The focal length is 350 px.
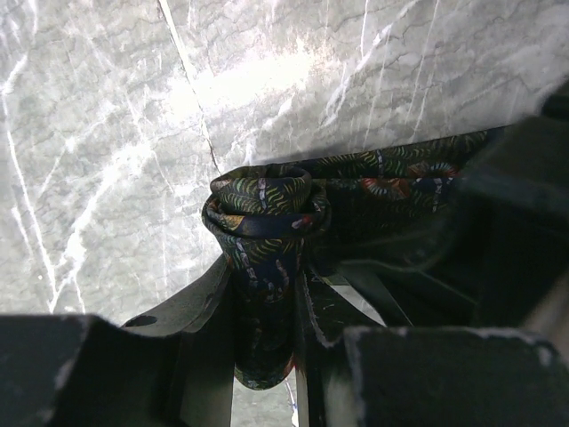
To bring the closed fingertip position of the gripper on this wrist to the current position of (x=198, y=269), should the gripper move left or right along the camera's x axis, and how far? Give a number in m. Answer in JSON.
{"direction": "left", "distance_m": 0.043}

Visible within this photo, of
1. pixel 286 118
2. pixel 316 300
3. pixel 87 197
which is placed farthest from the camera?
pixel 87 197

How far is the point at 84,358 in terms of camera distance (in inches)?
1.27

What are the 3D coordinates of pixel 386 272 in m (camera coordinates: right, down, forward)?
(0.038, 0.021, 0.128)

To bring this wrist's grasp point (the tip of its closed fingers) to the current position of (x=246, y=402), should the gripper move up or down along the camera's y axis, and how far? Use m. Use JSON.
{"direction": "down", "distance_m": 0.021}

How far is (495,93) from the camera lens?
0.438ft

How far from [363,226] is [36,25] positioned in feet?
0.61

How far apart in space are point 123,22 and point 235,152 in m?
0.08

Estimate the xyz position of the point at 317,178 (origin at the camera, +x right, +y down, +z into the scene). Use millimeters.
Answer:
(15, -17, 156)

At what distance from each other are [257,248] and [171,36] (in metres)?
0.11

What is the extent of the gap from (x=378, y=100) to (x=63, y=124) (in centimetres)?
16.4

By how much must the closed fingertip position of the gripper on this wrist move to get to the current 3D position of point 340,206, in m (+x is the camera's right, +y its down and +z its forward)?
(0.032, -0.022, 0.008)

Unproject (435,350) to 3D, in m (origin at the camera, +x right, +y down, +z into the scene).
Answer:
(0.014, 0.013, 0.032)

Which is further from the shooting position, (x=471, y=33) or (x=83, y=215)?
(x=83, y=215)

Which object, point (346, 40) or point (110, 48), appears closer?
point (346, 40)

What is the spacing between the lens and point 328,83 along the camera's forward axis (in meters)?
0.15

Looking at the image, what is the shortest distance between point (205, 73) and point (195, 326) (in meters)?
0.12

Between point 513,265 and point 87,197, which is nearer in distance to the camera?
point 513,265

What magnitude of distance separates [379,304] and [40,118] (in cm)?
19.9

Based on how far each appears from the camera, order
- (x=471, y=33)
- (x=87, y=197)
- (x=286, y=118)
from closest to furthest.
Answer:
1. (x=471, y=33)
2. (x=286, y=118)
3. (x=87, y=197)

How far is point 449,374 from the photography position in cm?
3.1

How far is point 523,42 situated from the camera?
0.411 feet

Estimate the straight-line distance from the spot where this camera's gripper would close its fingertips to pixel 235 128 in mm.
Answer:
63

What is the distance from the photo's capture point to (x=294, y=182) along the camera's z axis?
0.12 m

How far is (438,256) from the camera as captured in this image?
0.08m

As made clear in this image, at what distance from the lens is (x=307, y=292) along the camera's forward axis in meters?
0.10

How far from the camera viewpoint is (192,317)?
0.08 meters
